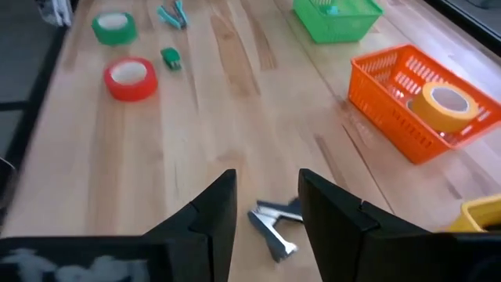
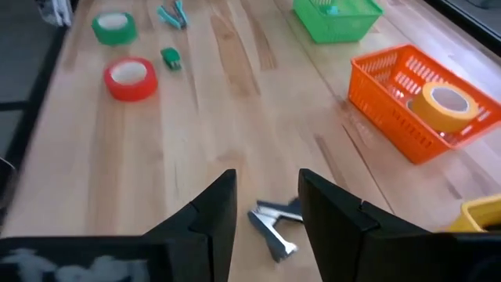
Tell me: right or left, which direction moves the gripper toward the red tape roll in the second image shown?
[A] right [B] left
B
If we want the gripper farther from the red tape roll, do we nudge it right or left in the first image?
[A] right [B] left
A
